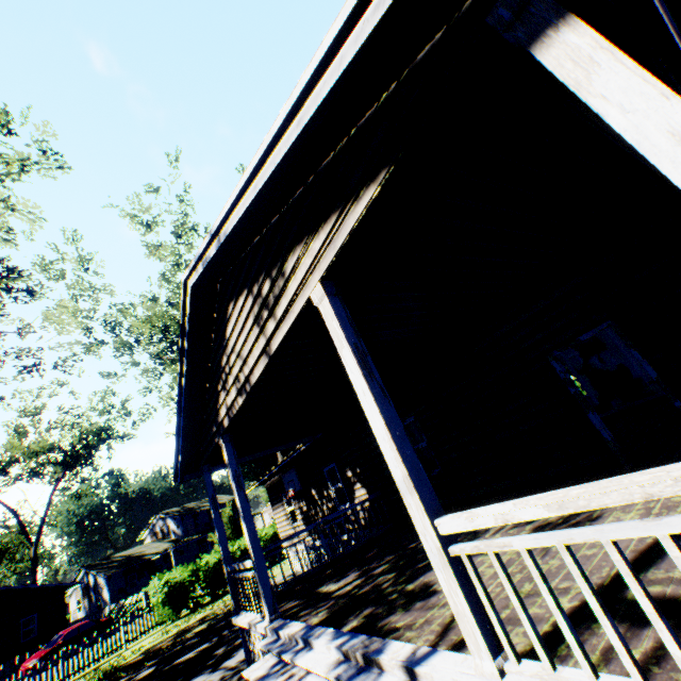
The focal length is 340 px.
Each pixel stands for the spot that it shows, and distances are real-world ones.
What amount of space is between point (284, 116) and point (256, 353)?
10.8ft

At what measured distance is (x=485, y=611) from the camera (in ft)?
8.22

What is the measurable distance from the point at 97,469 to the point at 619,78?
6151cm

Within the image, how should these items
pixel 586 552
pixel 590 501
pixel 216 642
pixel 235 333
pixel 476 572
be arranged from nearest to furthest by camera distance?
1. pixel 590 501
2. pixel 476 572
3. pixel 586 552
4. pixel 235 333
5. pixel 216 642

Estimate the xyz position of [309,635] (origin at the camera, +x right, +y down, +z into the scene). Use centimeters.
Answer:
(-42, 395, 455)

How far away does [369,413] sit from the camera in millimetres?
3137

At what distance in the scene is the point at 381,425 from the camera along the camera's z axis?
3021mm

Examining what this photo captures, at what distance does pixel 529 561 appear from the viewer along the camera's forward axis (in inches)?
83.9

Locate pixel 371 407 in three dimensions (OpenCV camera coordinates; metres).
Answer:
(0.29, 0.61, 3.10)

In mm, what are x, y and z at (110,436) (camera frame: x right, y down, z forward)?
(-34061, 14238, 50344)

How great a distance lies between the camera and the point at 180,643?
42.0 ft

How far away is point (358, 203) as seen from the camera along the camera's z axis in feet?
9.71

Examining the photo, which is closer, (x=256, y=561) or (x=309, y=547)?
(x=256, y=561)

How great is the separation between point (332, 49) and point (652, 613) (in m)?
3.56

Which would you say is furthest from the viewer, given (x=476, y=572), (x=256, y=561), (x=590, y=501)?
(x=256, y=561)

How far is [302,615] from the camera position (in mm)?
5836

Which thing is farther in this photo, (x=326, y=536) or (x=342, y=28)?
(x=326, y=536)

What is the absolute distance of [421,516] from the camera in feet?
8.99

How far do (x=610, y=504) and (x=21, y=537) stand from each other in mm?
89706

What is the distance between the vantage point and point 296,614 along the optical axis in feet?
19.9

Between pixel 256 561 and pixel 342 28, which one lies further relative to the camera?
pixel 256 561

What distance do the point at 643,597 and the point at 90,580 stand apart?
58.2 meters

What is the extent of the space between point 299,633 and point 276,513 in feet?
48.4
